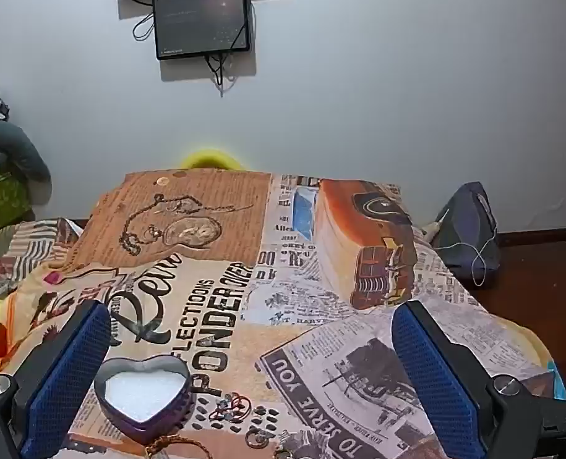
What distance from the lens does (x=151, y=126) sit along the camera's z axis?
62.96 inches

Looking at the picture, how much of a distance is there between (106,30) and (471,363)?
1.817 meters

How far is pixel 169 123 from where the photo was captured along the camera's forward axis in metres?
1.593

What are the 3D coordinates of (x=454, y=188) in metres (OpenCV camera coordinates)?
(0.820, -0.184, 1.680)

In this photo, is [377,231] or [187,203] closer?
[377,231]

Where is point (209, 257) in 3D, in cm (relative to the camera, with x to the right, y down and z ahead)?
(-13.8, 5.4, 71.1)

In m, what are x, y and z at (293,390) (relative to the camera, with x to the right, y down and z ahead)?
(0.014, 0.175, 0.388)

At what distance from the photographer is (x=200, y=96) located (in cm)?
154.2

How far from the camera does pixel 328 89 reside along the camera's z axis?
1.520 m

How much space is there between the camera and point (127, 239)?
0.774 meters

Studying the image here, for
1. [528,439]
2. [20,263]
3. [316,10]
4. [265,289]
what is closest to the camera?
[528,439]

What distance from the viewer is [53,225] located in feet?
3.675

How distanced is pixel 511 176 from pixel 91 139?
2055mm

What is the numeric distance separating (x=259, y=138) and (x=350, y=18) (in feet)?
2.153

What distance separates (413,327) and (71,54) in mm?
1884

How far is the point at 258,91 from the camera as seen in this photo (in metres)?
1.530

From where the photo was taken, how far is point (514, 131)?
5.094 feet

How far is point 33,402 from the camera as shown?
0.217 ft

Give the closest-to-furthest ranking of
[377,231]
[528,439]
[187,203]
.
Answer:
[528,439] < [377,231] < [187,203]

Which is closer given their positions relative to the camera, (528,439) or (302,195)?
(528,439)

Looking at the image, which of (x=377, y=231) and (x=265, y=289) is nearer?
(x=265, y=289)

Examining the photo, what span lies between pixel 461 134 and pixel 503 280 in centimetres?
68.8

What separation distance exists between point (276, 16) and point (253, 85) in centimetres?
31.2
